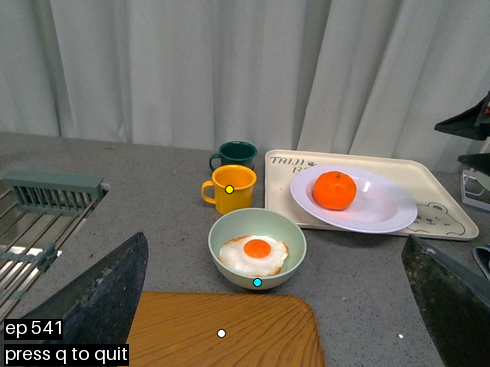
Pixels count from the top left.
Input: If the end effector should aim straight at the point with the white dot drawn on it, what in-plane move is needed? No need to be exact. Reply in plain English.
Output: 4 centimeters left and 25 centimeters down should do it.
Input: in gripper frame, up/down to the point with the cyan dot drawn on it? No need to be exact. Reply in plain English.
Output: Should be 22 centimeters down.
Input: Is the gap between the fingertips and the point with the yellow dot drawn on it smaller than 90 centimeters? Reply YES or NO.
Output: YES
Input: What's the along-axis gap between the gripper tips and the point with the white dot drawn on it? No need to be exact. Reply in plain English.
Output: 14 centimeters from the fingertips.
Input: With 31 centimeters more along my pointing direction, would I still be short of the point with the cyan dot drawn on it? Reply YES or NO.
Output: NO
